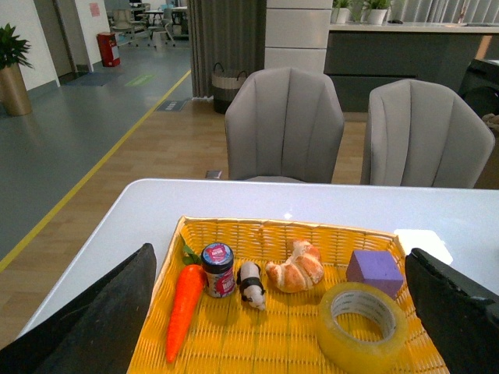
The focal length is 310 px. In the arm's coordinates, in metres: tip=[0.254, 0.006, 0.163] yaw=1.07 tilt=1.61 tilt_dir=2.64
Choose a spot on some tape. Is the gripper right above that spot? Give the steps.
Tape: pixel (357, 356)
Where the gripper would land: below the picture
Offset right in the picture ~ 0.131 m
Offset up in the picture ~ 0.157 m
Picture right, in the arm's axes = (cos(yaw), sin(yaw)) = (cos(1.07), sin(1.07)) = (0.480, 0.877)
Picture up, in the arm's axes = (-sin(yaw), cos(yaw)) = (-0.877, 0.480)
Move = offset right * picture right + offset up * picture up = 0.131 * (0.480, 0.877) + 0.157 * (-0.877, 0.480) = (-0.075, 0.190) m
New position = tip + move = (0.254, 0.006) + (-0.075, 0.190) = (0.179, 0.196) m
Length of the move = sqrt((-0.075)**2 + 0.190**2) = 0.204 m
Lined up (within 0.02 m)? 0.204 >= 0.02, so no
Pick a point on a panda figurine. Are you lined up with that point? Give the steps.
Panda figurine: pixel (252, 290)
Where the gripper would land: below the picture
Offset right in the picture ~ 0.005 m
Offset up in the picture ~ 0.255 m
Picture right, in the arm's axes = (cos(yaw), sin(yaw)) = (cos(1.07), sin(1.07)) = (0.480, 0.877)
Picture up, in the arm's axes = (-sin(yaw), cos(yaw)) = (-0.877, 0.480)
Move = offset right * picture right + offset up * picture up = 0.005 * (0.480, 0.877) + 0.255 * (-0.877, 0.480) = (-0.221, 0.127) m
New position = tip + move = (0.254, 0.006) + (-0.221, 0.127) = (0.033, 0.133) m
Length of the move = sqrt((-0.221)**2 + 0.127**2) = 0.255 m
Lined up (within 0.02 m)? 0.255 >= 0.02, so no
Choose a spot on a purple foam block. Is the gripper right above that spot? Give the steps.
Purple foam block: pixel (373, 268)
Where the gripper would land: below the picture
Offset right in the picture ~ 0.185 m
Offset up in the picture ~ 0.278 m
Picture right, in the arm's axes = (cos(yaw), sin(yaw)) = (cos(1.07), sin(1.07)) = (0.480, 0.877)
Picture up, in the arm's axes = (-sin(yaw), cos(yaw)) = (-0.877, 0.480)
Move = offset right * picture right + offset up * picture up = 0.185 * (0.480, 0.877) + 0.278 * (-0.877, 0.480) = (-0.155, 0.296) m
New position = tip + move = (0.254, 0.006) + (-0.155, 0.296) = (0.099, 0.302) m
Length of the move = sqrt((-0.155)**2 + 0.296**2) = 0.334 m
Lined up (within 0.02 m)? 0.334 >= 0.02, so no
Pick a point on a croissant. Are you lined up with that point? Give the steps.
Croissant: pixel (302, 270)
Where the gripper would land: below the picture
Offset right in the picture ~ 0.082 m
Offset up in the picture ~ 0.288 m
Picture right, in the arm's axes = (cos(yaw), sin(yaw)) = (cos(1.07), sin(1.07)) = (0.480, 0.877)
Picture up, in the arm's axes = (-sin(yaw), cos(yaw)) = (-0.877, 0.480)
Move = offset right * picture right + offset up * picture up = 0.082 * (0.480, 0.877) + 0.288 * (-0.877, 0.480) = (-0.213, 0.210) m
New position = tip + move = (0.254, 0.006) + (-0.213, 0.210) = (0.041, 0.216) m
Length of the move = sqrt((-0.213)**2 + 0.210**2) = 0.299 m
Lined up (within 0.02 m)? 0.299 >= 0.02, so no
